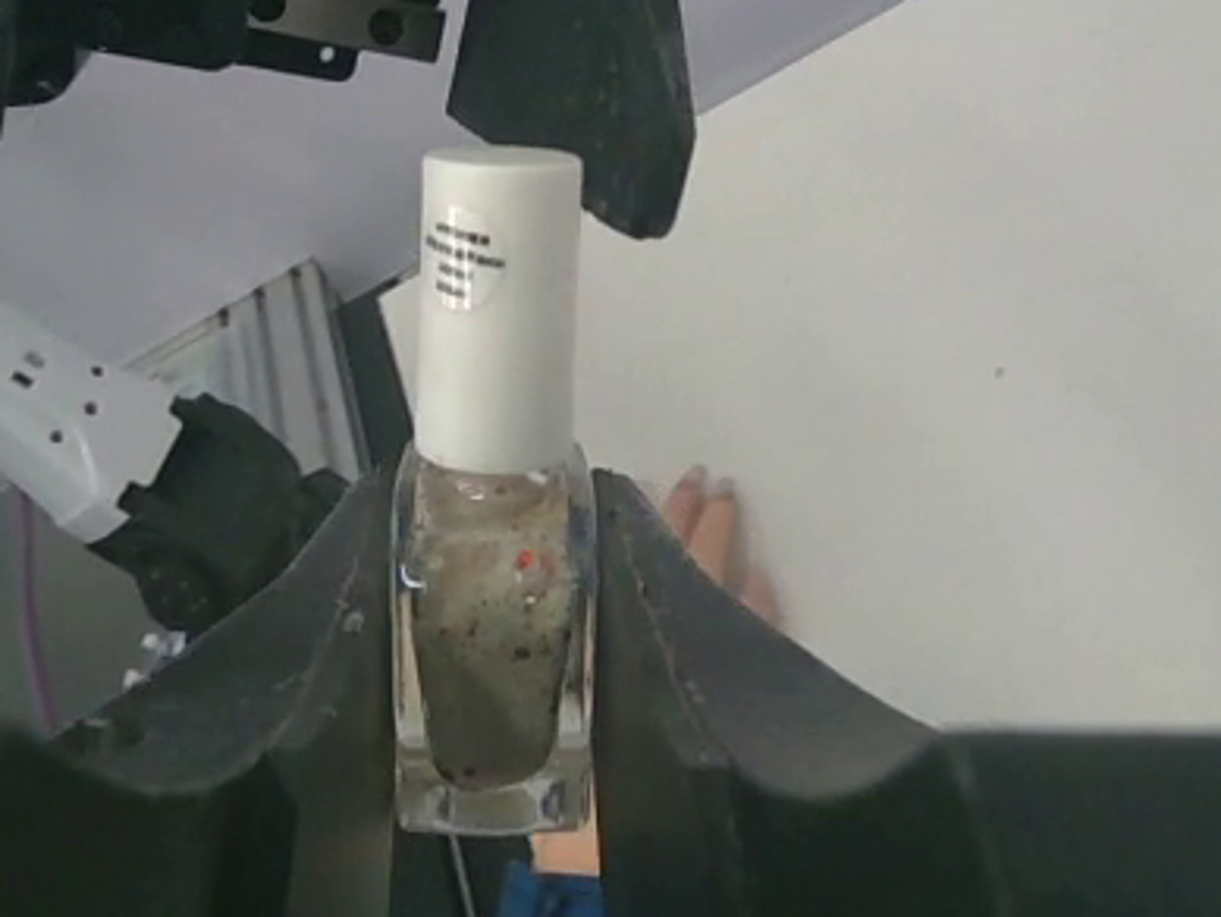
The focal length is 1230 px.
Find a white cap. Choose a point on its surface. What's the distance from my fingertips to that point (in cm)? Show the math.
Where the fingertips would meet: pixel (500, 502), depth ≈ 14.9 cm
White cap: pixel (497, 246), depth ≈ 11.6 cm
Forward = object depth - fingertip depth = 11.6 - 14.9 = -3.3 cm
Right of the fingertips ≈ 0.0 cm
Down from the fingertips ≈ -2.8 cm
Straight-line distance = √(forward² + right² + down²) = √((-3.3)² + 0.0² + (-2.8)²) = 4.3 cm
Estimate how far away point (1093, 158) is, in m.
0.62
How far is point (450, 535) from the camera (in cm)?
12.1
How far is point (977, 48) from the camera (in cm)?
71.1
